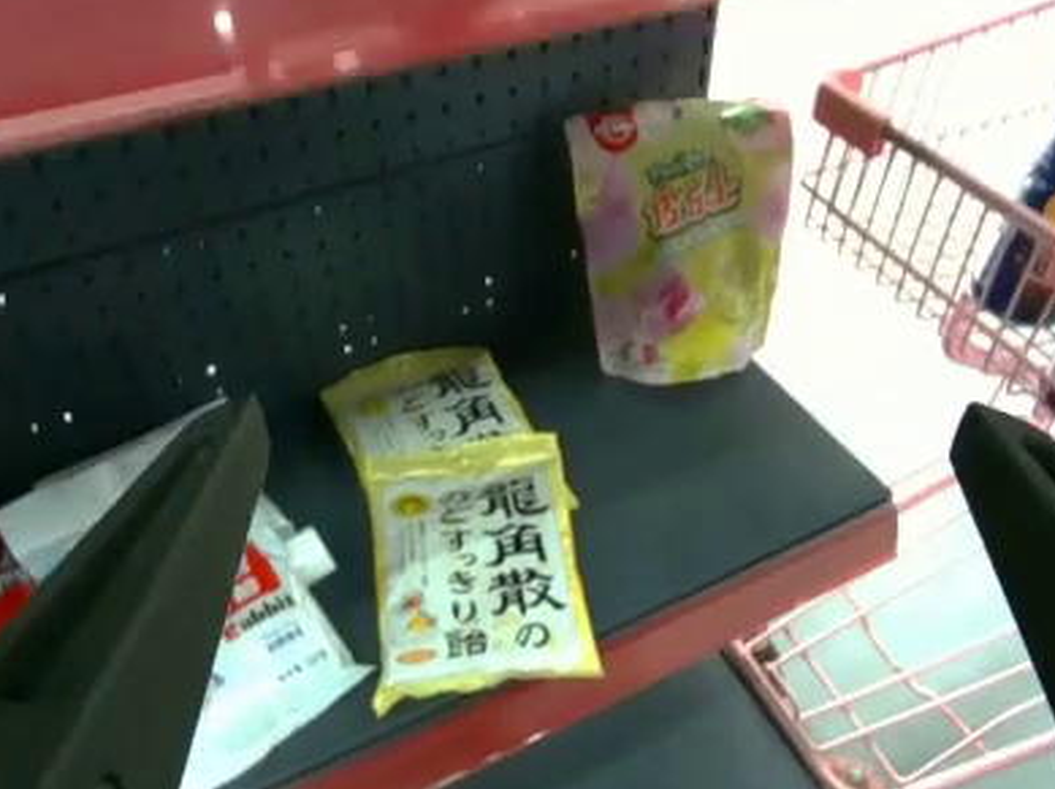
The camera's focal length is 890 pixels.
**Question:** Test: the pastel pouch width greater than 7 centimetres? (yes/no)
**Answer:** Yes

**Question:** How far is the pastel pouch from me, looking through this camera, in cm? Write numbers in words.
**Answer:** Sixty-four centimetres

